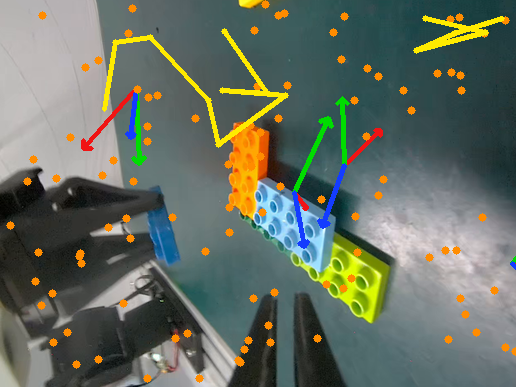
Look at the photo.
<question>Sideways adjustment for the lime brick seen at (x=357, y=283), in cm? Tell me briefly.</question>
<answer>Maybe 4.6 centimeters to the right.</answer>
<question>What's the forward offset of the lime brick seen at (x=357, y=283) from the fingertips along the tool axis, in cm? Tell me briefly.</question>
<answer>4.7 centimeters or so.</answer>
